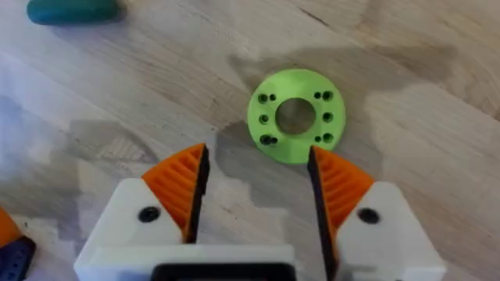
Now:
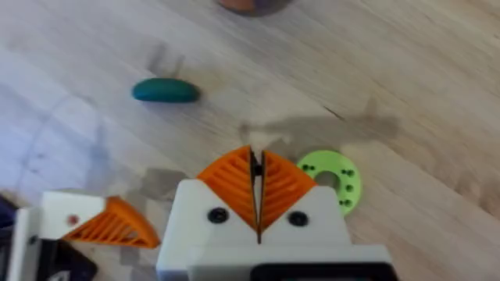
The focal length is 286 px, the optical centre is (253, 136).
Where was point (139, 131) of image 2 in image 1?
[52, 71]
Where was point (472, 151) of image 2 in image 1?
out of view
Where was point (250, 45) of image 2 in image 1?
out of view
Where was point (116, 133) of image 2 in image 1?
[24, 75]
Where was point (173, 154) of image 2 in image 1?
[101, 98]
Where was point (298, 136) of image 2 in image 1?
[268, 59]
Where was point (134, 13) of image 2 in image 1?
out of view
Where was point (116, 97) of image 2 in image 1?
[13, 24]
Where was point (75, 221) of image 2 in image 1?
out of view
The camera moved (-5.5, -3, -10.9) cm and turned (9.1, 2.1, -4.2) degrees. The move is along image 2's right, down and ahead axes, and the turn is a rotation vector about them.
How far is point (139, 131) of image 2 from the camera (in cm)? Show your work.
Same point in image 1: (52, 71)
Lens distortion: small
Without the rotation = (52, 71) rotated by (-9.1, -2.1, 4.2) degrees = (45, 102)
Disparity in x = 45 - 139 = -94 px
Pixels from centre = 45 - 253 = -208 px
Depth = (focal length * move right - pixels from centre * move ahead) / disparity = (286 * (-5.5) - (-208) * (-10.9)) / (-94) = (-1573 - 2267.2) / (-94) = -3840.2 / (-94) = 40.9 cm
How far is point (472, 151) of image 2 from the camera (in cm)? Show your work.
Same point in image 1: out of view, so can't triangulate
Depth by eye ≈ 37.6 cm
